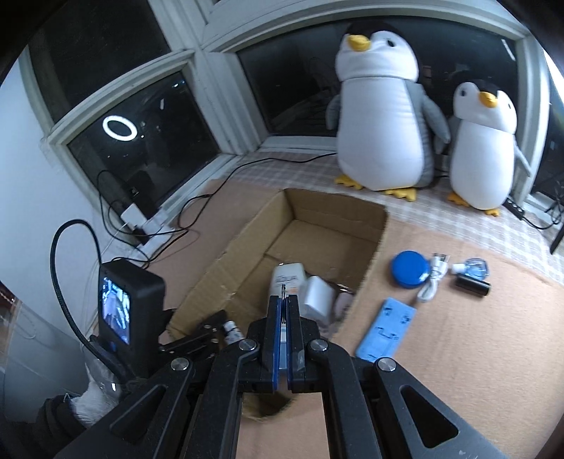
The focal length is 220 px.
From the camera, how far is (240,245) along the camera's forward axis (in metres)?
0.288

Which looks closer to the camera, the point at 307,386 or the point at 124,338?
the point at 307,386

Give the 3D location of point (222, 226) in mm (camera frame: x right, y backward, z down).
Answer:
(-120, -416, -38)

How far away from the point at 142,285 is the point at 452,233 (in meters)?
0.375

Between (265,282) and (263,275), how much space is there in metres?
0.013

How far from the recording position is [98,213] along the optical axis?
1.135 feet

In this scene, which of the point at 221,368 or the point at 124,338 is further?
the point at 124,338

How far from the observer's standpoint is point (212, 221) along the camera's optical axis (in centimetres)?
43.6

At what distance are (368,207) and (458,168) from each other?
18.0 cm

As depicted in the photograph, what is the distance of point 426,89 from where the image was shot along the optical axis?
0.820ft

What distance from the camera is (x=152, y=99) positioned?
388 mm

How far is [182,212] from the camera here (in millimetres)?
506

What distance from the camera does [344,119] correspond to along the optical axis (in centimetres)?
30.4

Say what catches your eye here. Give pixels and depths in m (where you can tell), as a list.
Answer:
- white cable (431,280)
- thin metal pin (282,290)
- blue disc (410,270): 0.230 m
- blue plate (386,328): 0.203 m
- cardboard box (225,268): 0.278 m

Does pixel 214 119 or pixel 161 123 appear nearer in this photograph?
pixel 161 123

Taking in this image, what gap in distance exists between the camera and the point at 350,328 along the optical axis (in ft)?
0.732

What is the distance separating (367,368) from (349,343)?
16.3 cm

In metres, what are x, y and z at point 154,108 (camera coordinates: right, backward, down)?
(-0.331, -0.404, -0.350)
